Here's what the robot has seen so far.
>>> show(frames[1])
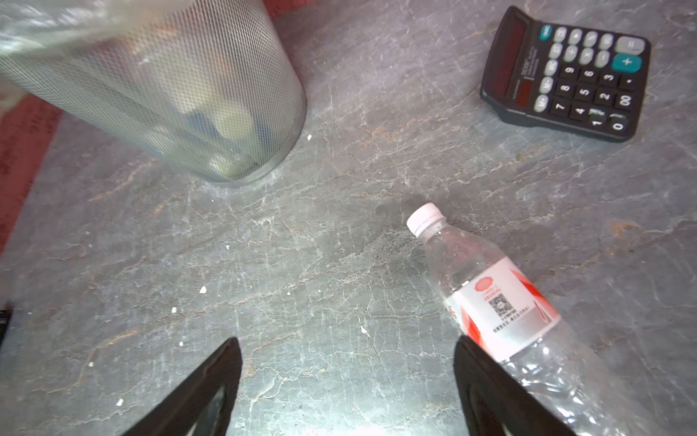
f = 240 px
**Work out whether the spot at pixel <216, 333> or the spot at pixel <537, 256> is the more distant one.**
the spot at pixel <216, 333>

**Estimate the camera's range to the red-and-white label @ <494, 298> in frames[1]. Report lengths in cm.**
17.6cm

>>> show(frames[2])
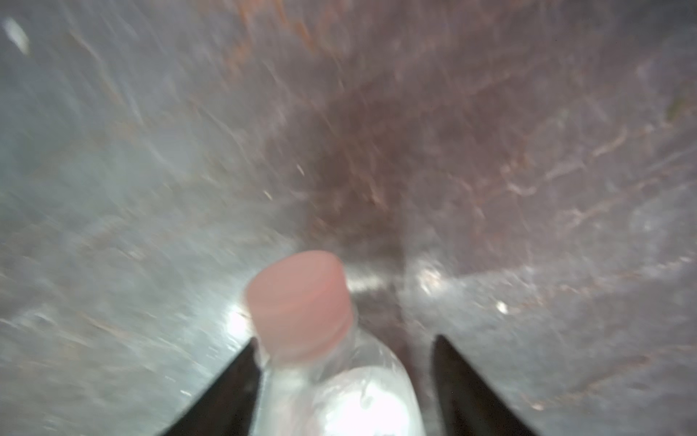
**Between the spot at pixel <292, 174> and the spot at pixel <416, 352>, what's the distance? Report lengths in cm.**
10.5cm

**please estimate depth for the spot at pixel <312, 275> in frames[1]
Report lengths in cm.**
28.5cm

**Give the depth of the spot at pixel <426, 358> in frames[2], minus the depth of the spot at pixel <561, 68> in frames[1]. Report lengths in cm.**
-12.5cm

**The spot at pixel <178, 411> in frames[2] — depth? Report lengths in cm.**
14.3cm

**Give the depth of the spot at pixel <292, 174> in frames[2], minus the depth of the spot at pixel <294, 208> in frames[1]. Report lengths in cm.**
-21.6cm

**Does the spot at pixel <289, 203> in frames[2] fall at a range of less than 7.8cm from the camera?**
no

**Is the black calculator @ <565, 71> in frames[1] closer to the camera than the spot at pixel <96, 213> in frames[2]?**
no

